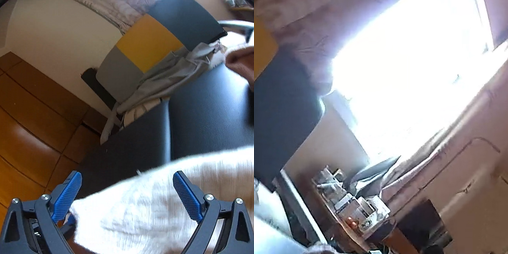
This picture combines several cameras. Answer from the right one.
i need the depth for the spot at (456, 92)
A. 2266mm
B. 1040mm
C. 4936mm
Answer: A.
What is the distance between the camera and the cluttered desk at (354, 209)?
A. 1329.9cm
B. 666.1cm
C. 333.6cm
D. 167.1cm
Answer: D.
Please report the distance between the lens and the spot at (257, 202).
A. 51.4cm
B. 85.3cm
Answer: B.
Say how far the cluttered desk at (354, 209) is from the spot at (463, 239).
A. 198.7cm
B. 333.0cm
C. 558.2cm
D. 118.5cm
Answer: A.
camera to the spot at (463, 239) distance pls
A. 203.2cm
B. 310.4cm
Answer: B.
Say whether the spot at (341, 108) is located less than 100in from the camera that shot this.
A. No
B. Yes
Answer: B.
